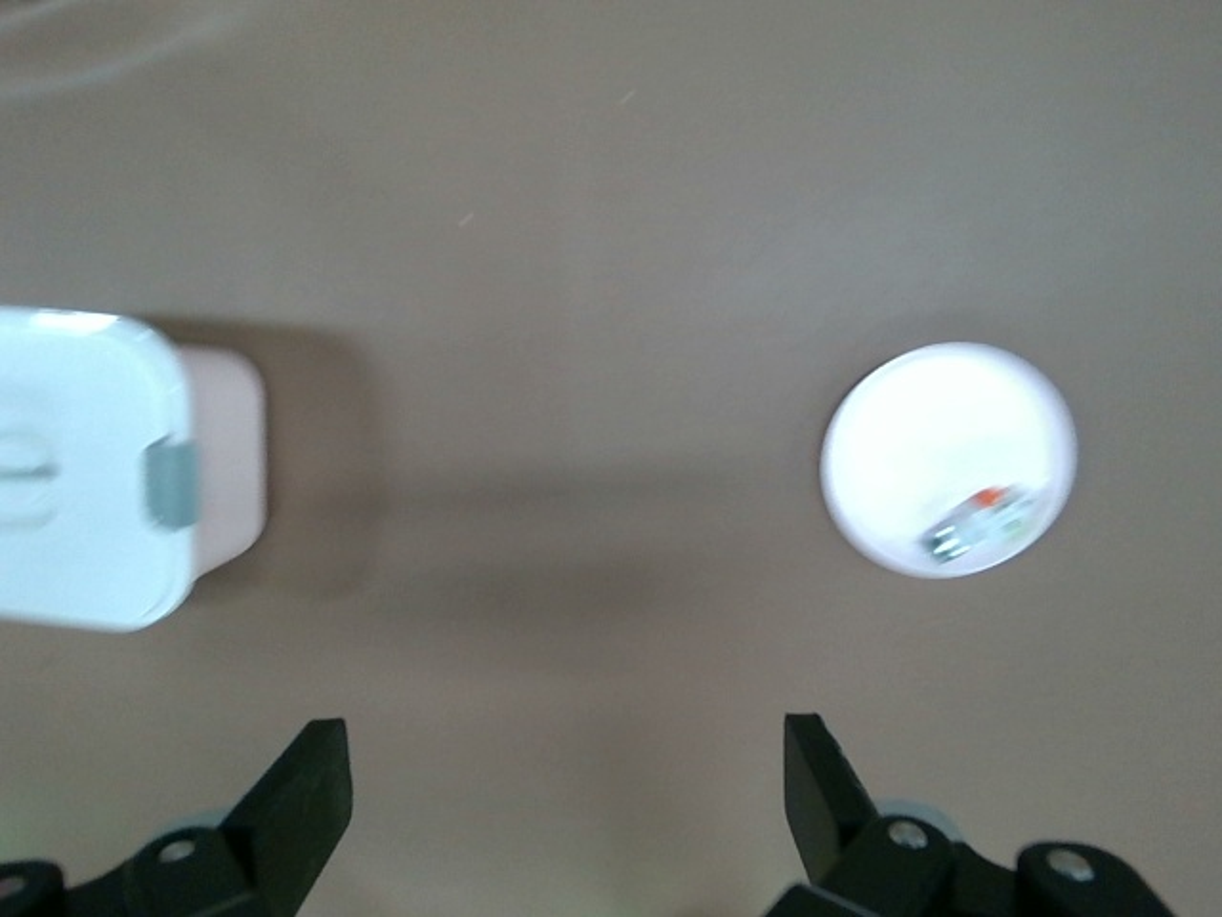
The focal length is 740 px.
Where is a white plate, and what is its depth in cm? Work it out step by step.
Pixel: (951, 421)
Opposite edges: (829, 508), (1068, 412)
Size in pixels = sqrt((1068 - 829)**2 + (508 - 412)**2) = 258 px
Real size ~ 19.7 cm
Depth = focal length * real size / size in pixels = 740 * 19.7 / 258 = 56.5 cm
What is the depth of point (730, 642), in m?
0.649
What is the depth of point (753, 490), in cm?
62.9
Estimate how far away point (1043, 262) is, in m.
0.568
